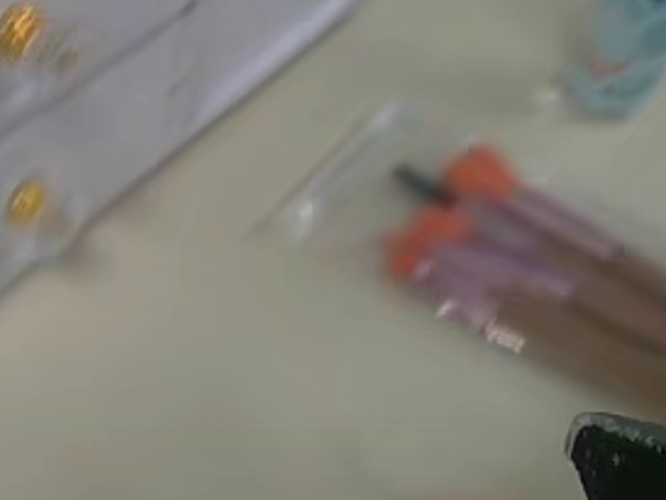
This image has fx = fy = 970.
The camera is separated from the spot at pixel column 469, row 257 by 326mm.
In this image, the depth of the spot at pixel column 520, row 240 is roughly 334mm.
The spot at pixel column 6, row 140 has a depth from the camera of 241mm.
